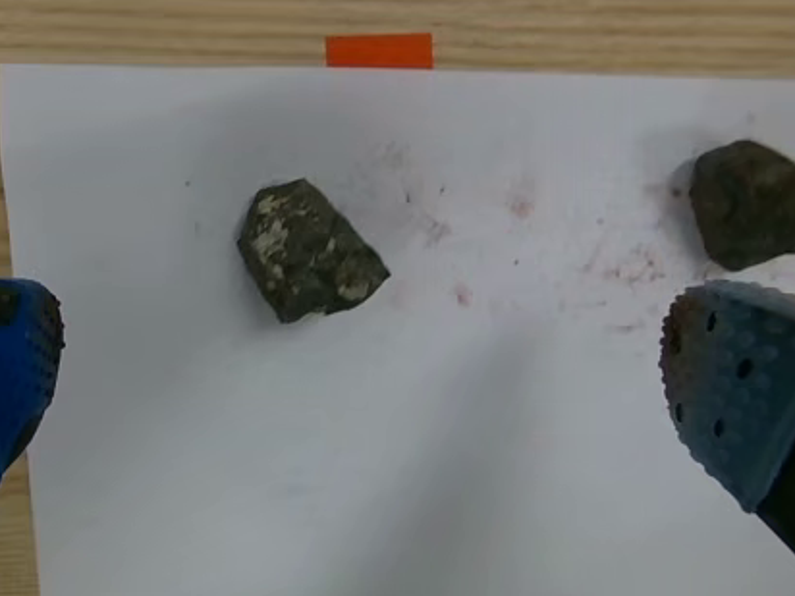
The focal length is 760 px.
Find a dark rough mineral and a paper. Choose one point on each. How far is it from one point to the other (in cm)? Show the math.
Dark rough mineral: pixel (311, 265), depth ≈ 13.3 cm
Paper: pixel (413, 525), depth ≈ 16.9 cm
Difference across the image ≈ 6.1 cm
Depth difference = 16.9 - 13.3 = 3.6 cm
Distance = sqrt(difference across the image^2 + depth difference^2) = sqrt(6.1^2 + 3.6^2) = 7.1 cm
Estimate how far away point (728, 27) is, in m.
0.144
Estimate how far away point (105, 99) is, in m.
0.140
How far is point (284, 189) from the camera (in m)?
0.138
